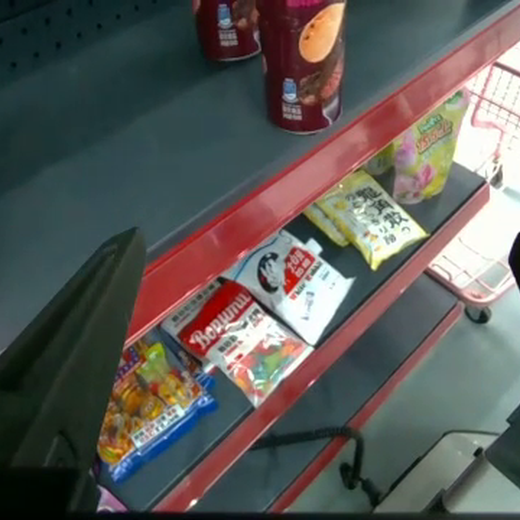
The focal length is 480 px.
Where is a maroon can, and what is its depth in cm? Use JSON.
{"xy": [301, 23], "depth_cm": 33.6}
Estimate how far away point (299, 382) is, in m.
0.734
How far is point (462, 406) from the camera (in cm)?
121.5
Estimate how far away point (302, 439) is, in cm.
104.5
